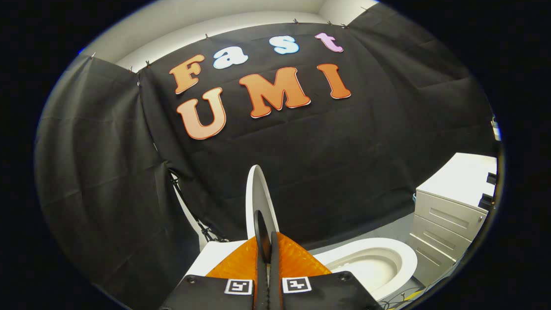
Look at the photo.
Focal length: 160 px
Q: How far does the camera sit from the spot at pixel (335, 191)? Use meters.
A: 1.018
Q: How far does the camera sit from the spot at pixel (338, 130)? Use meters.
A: 0.971
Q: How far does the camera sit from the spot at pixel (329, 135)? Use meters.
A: 0.973
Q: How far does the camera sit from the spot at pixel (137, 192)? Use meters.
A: 0.675
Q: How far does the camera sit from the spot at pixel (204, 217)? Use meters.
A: 1.062
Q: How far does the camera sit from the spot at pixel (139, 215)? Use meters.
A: 0.613
